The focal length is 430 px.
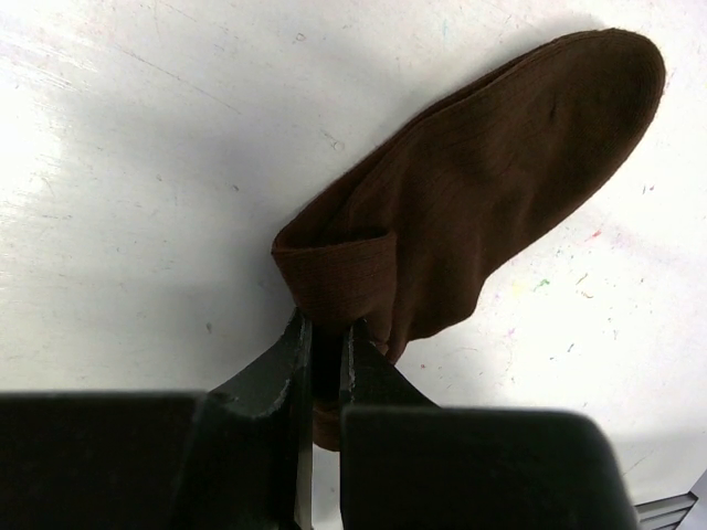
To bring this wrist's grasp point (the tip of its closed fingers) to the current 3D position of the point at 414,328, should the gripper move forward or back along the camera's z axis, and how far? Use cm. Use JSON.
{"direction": "forward", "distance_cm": 4.0}

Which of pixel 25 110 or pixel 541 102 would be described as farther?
pixel 541 102

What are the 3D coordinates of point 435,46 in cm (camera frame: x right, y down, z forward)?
(2.8, -7.4, 14.4)

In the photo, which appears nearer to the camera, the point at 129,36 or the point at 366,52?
the point at 129,36

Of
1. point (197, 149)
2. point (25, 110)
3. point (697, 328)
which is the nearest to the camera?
point (25, 110)

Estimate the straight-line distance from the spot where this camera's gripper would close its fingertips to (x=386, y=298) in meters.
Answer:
0.02

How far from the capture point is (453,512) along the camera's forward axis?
29mm

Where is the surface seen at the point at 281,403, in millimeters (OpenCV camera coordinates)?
(-12, 22, 71)

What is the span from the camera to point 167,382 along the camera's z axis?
156 millimetres

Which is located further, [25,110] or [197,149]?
[197,149]

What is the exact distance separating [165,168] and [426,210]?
90 millimetres

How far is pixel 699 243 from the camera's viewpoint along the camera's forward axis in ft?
0.93

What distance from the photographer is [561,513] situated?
0.095ft

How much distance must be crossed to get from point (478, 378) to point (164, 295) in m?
0.17

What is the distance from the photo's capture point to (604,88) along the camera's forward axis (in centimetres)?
16.5

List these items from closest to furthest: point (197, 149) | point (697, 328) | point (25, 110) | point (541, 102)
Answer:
1. point (25, 110)
2. point (197, 149)
3. point (541, 102)
4. point (697, 328)

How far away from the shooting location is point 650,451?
16.68 inches

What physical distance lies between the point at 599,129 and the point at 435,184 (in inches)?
2.92

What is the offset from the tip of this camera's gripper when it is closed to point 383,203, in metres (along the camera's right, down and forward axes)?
(0.017, -0.040, 0.003)

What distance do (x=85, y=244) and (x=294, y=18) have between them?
0.09 metres

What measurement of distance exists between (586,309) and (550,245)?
0.07 metres

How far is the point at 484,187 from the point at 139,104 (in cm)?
12.0

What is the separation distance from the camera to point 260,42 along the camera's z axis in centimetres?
12.1

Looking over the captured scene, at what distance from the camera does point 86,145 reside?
114 millimetres

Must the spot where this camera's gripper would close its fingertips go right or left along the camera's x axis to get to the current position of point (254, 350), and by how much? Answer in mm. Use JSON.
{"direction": "left", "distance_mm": 32}

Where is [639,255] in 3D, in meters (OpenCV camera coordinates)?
(0.173, -0.007, 0.258)

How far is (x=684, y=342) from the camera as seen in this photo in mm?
346
